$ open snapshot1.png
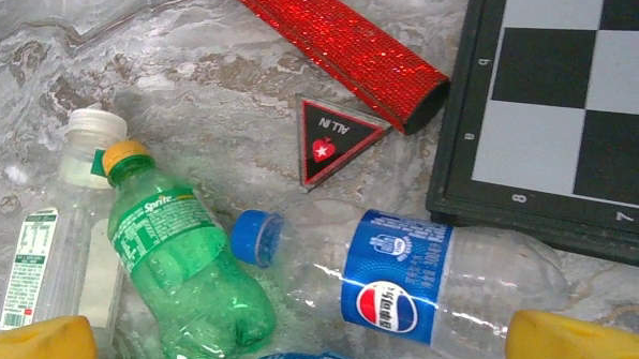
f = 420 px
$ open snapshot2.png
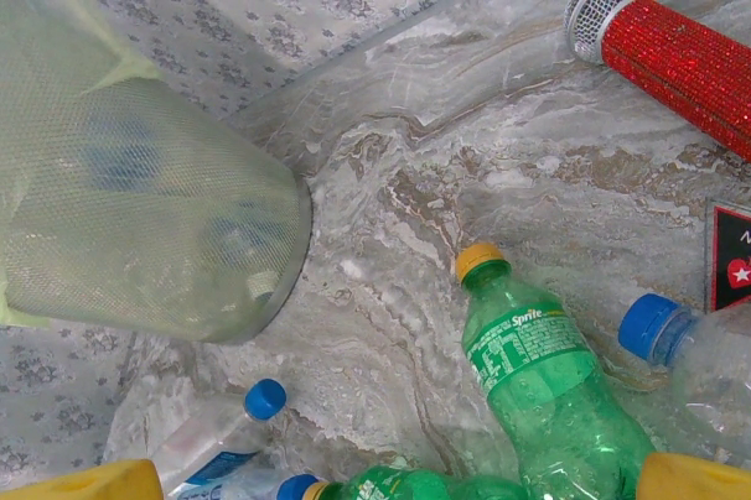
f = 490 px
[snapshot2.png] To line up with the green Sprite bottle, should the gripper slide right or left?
Right
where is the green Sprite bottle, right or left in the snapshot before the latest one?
Left
